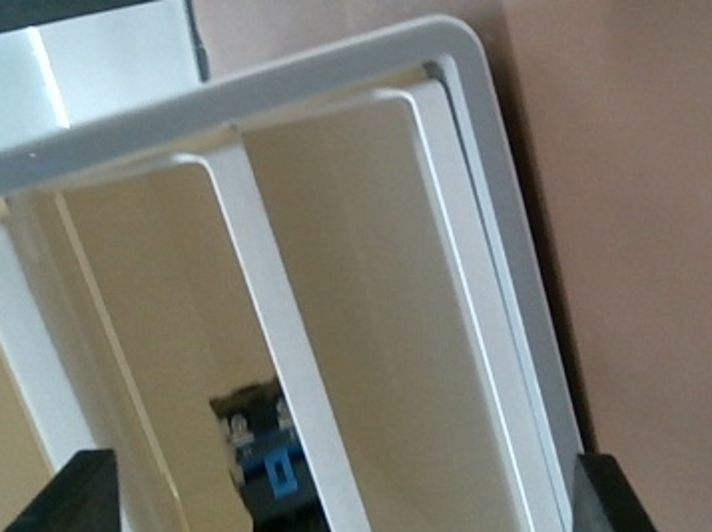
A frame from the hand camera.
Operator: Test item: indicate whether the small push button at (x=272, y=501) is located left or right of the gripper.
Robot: For alignment with the small push button at (x=272, y=501), the direction of travel is left.
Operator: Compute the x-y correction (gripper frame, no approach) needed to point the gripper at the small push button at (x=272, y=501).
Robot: To center the small push button at (x=272, y=501) on the tool axis, the gripper moves 32 millimeters to the left and 48 millimeters down.
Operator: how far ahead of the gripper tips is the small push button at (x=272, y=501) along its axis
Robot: The forward distance from the fingertips along the tool axis to the small push button at (x=272, y=501) is 96 millimeters.
